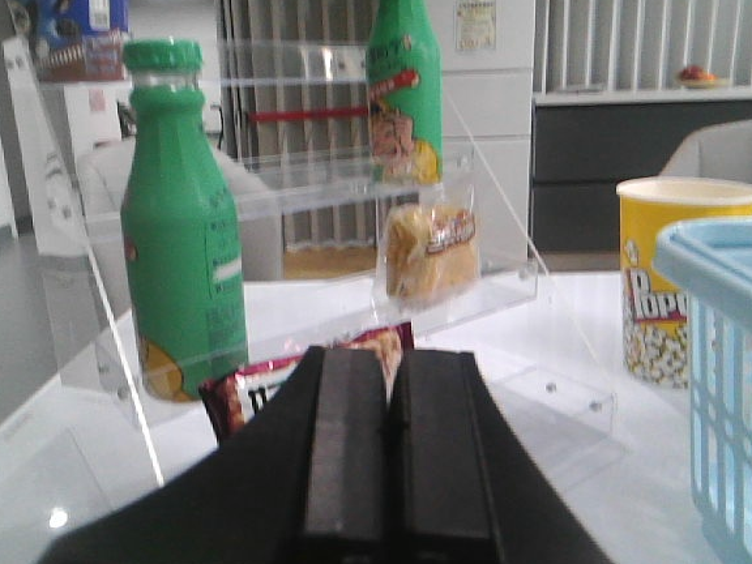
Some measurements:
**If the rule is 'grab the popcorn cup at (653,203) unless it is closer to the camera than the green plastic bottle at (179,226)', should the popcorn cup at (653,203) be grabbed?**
yes

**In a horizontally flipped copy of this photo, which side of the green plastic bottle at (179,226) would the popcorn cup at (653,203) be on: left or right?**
left

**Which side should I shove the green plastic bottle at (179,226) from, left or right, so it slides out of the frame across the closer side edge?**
right

